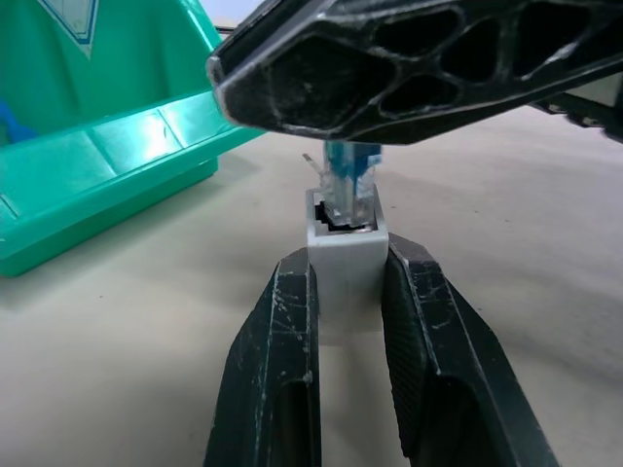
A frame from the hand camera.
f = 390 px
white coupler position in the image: 346,255
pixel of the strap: Not in view.
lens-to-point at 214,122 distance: 16.0 cm.
